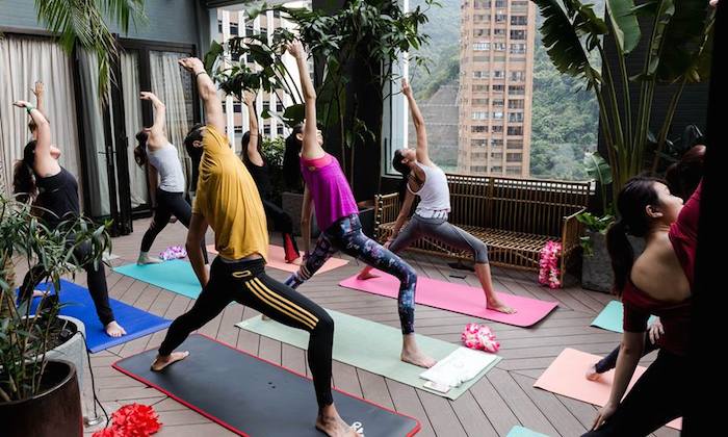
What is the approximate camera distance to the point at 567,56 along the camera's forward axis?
15.2 ft

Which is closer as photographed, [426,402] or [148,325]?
[426,402]

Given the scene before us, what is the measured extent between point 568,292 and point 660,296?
10.7ft

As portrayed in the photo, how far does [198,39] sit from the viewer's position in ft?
28.8

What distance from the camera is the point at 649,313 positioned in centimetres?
196

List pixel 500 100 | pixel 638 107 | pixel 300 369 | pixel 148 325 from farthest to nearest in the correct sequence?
pixel 500 100, pixel 638 107, pixel 148 325, pixel 300 369

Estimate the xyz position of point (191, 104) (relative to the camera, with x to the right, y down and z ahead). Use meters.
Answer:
(-2.48, -1.64, 8.59)

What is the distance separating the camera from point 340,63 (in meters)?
6.27

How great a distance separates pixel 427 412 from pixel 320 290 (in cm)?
224

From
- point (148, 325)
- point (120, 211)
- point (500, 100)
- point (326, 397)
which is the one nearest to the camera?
point (326, 397)

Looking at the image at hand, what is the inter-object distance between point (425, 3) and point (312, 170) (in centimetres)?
398

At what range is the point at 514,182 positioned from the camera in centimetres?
606

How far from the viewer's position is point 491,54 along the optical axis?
6.20 metres

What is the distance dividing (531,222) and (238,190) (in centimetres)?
385

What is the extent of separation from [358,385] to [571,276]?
9.33ft

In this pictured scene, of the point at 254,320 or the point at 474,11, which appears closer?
the point at 254,320

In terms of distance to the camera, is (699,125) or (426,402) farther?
(699,125)

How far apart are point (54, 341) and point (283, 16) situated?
471 cm

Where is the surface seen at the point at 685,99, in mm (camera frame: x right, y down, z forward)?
(2722, -1007, 5031)

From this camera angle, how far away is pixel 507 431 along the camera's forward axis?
114 inches

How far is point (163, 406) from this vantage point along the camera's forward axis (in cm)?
315

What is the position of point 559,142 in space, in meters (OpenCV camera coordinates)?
(1.95, -0.76, 5.94)

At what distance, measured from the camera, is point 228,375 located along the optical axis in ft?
11.4
